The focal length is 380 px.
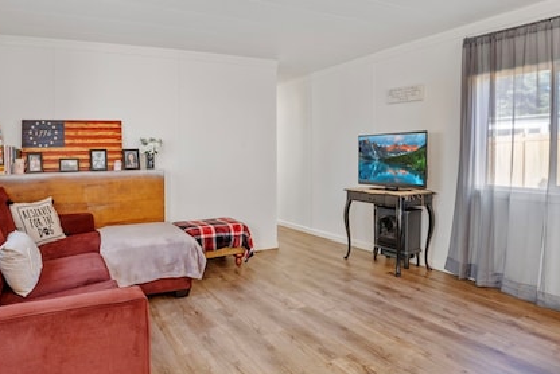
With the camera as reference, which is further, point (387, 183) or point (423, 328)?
point (387, 183)

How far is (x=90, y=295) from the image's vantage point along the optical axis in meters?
1.57

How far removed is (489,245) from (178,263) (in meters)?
2.83

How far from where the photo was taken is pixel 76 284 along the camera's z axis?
2255mm

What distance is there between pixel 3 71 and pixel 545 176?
17.0 ft

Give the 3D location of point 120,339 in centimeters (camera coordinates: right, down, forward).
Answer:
(-65, 61, 153)

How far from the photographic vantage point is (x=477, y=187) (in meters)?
3.87

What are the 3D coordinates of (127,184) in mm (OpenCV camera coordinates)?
(-1691, -27, 4031)

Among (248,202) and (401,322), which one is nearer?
(401,322)

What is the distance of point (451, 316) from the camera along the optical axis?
3186 millimetres

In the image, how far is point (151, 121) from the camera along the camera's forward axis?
4.34 metres

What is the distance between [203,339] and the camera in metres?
2.65

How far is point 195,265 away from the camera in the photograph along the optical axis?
3.38 metres

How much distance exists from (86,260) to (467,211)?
344 cm

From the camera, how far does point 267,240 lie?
5.17 metres

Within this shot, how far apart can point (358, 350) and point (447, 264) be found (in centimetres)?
199

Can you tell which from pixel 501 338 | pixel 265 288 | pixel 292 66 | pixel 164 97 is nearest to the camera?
pixel 501 338

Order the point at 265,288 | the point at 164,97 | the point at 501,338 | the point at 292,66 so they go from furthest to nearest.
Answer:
the point at 292,66 > the point at 164,97 > the point at 265,288 > the point at 501,338

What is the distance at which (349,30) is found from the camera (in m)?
3.83

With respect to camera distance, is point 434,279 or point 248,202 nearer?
point 434,279

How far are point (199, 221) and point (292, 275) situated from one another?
1190mm

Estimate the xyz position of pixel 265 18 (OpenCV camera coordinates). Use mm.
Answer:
(-140, -1539, 3359)

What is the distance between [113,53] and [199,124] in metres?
1.29
